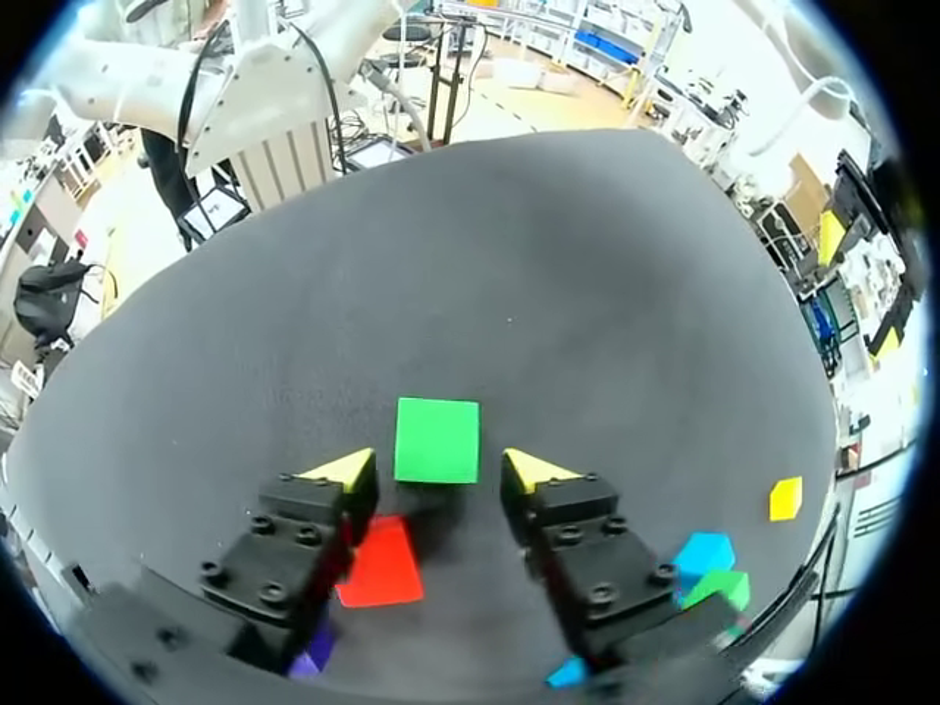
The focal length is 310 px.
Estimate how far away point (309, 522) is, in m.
0.060
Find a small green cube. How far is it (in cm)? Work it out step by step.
Position in the image: (438, 429)
Edges: (395, 439), (477, 443)
Apparent span = sqrt((477 - 395)**2 + (443 - 439)**2) = 82 px
Actual span ~ 2.9 cm
Depth = focal length * actual span / apparent span = 310 * 2.9 / 82 = 11.0 cm
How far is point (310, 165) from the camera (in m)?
0.417
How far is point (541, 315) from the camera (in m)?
0.166
